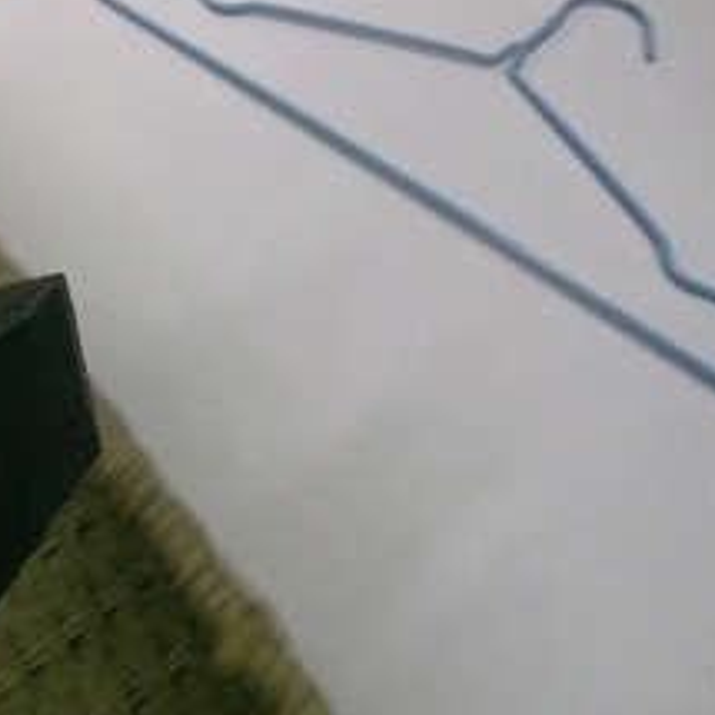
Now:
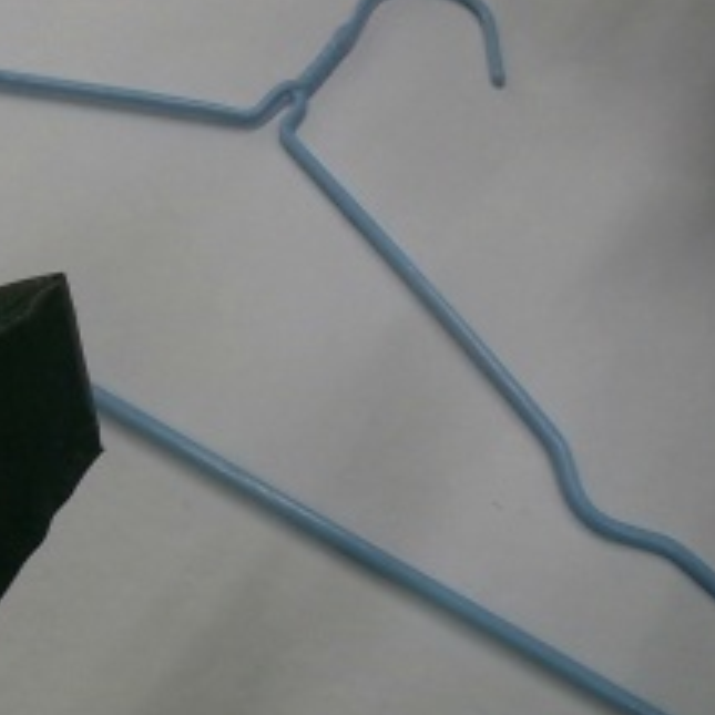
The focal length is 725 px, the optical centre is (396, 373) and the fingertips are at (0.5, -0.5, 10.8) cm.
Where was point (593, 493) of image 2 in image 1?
[684, 265]
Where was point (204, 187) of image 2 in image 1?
[462, 92]
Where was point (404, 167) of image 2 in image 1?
[583, 97]
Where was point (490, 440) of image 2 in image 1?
[621, 233]
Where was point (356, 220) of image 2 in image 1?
[551, 119]
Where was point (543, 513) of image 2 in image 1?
[649, 272]
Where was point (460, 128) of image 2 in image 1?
[622, 81]
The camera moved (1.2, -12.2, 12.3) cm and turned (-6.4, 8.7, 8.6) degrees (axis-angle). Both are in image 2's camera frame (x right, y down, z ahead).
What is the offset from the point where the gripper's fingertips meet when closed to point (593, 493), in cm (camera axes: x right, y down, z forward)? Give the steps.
Same point in image 1: (684, 265)
Lens distortion: small
Without the rotation = (684, 265) rotated by (6.4, -8.7, -8.6) degrees = (544, 154)
Shift in y = 154 - 493 = -339 px
Pixels from centre = 154 - 373 = -219 px
Depth = (focal length * move down - pixels from centre * move ahead) / shift = (725 * (-12.2) - (-219) * 12.3) / (-339) = (-8845 - (-2693.7)) / (-339) = -6151.3 / (-339) = 18.1 cm
Right of the camera = (x - centre x) * depth / focal length = (593 - 396) * 18.1 / 725 = 4.9 cm
Down from the camera = (y - centre y) * depth / focal length = (493 - 373) * 18.1 / 725 = 3.0 cm
Offset = (right, down, depth) - fingertips = (4.9, 3.0, 18.1) - (0.5, -0.5, 10.8) = (4.4, 3.5, 7.3) cm
Between the fingers? no
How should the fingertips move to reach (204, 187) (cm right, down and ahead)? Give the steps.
Same point in image 1: (462, 92)
Lens distortion: small
Without the rotation = (462, 92) rotated by (6.4, -8.7, -8.6) degrees = (301, -5)
Shift in y = -5 - 187 = -192 px
Pixels from centre = -5 - 373 = -378 px
Depth = (focal length * move down - pixels from centre * move ahead) / shift = (725 * (-12.2) - (-378) * 12.3) / (-192) = (-8845 - (-4649.4)) / (-192) = -4195.6 / (-192) = 21.9 cm
Right of the camera = (x - centre x) * depth / focal length = (204 - 396) * 21.9 / 725 = -5.8 cm
Down from the camera = (y - centre y) * depth / focal length = (187 - 373) * 21.9 / 725 = -5.6 cm
Offset = (right, down, depth) - fingertips = (-5.8, -5.6, 21.9) - (0.5, -0.5, 10.8) = (-6.3, -5.1, 11.1) cm
Between the fingers? no
